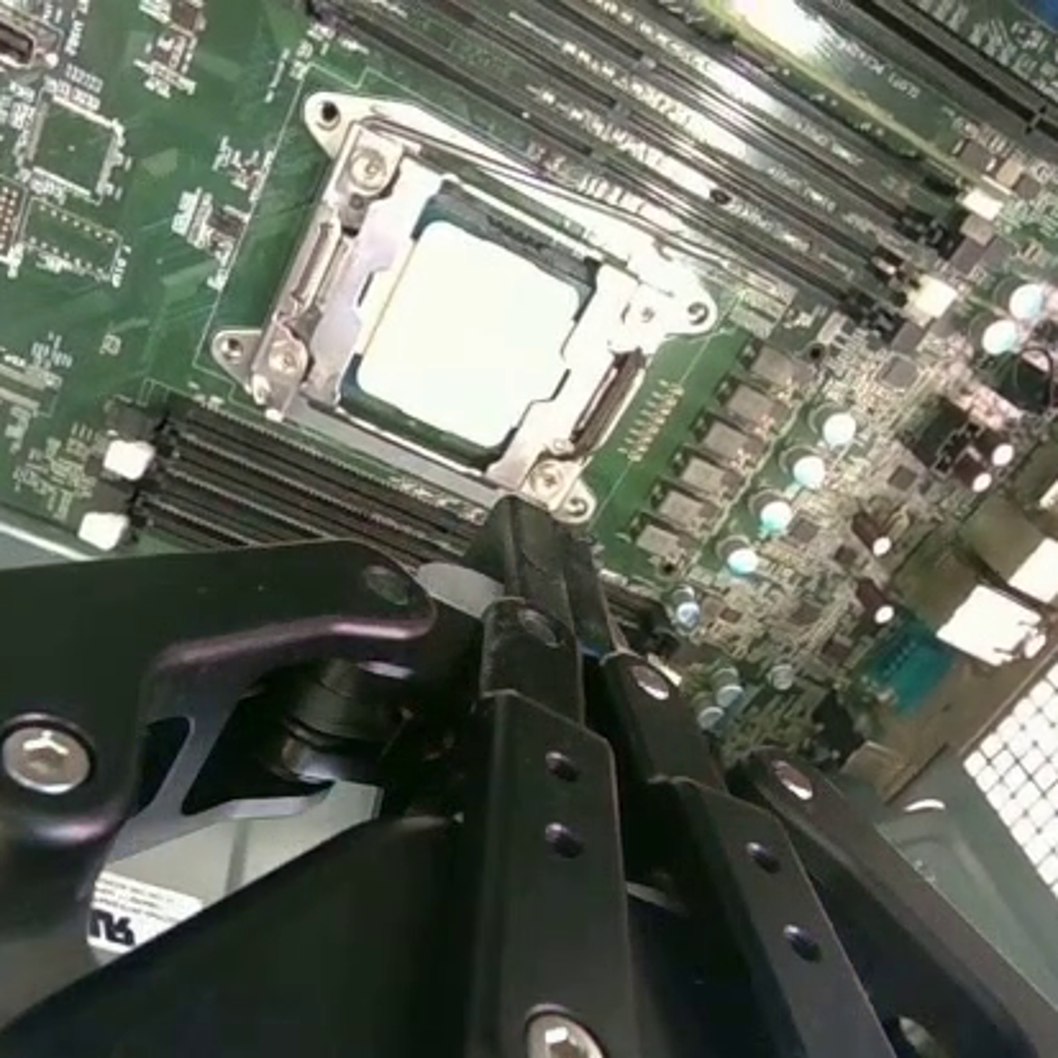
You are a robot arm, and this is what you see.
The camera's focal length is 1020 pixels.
Query: How wide is the cpu at (470,341), for grasping purposes in mm? Number only.
Result: 44
